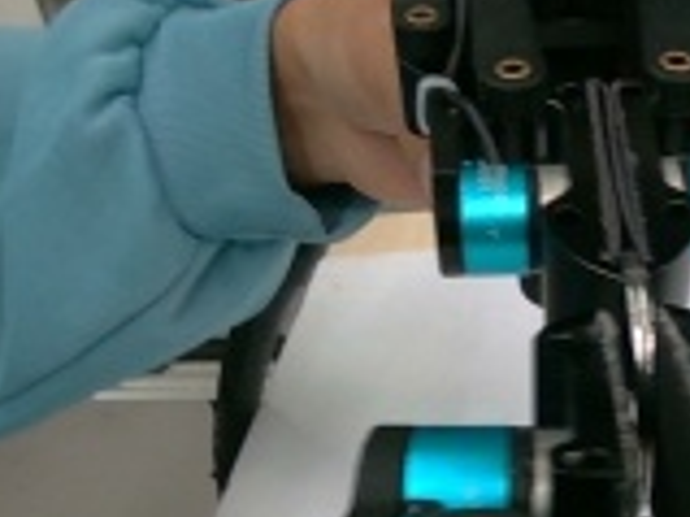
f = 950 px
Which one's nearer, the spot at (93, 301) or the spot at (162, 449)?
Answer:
The spot at (93, 301) is closest.
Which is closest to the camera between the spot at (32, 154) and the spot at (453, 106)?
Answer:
It's the spot at (453, 106).
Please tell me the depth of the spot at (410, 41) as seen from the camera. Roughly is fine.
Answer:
16 cm or so.
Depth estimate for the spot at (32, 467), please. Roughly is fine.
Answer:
Around 160 cm.
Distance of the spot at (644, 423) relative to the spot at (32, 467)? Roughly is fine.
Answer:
~163 cm
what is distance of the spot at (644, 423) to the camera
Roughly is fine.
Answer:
Its depth is about 9 cm.
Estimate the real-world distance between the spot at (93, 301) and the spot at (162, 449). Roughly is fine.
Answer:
approx 129 cm
